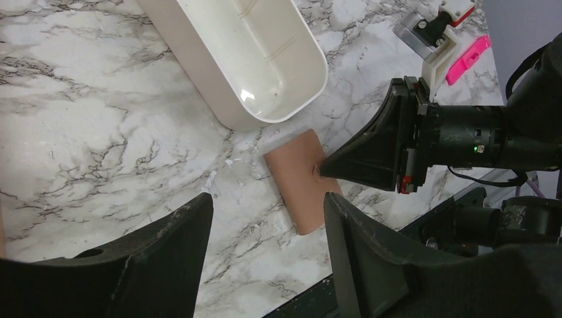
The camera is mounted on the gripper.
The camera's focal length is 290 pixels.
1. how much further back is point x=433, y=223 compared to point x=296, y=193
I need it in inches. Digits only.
5.2
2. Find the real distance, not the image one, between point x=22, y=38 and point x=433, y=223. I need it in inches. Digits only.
21.4
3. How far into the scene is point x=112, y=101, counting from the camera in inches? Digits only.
10.2
